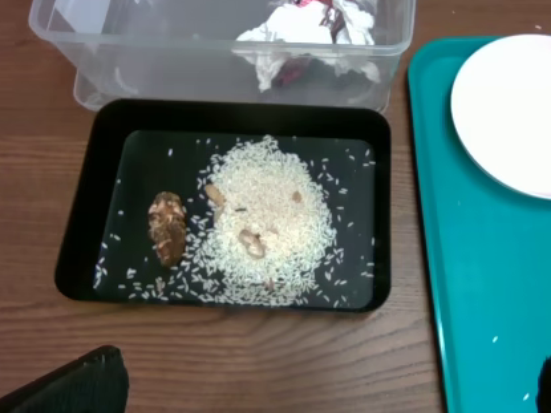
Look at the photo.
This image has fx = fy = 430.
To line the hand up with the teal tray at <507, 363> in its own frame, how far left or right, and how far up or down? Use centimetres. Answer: Shift 14.5 centimetres right and 19.6 centimetres down.
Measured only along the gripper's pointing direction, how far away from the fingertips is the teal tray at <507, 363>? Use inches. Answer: Roughly 7.8 inches.
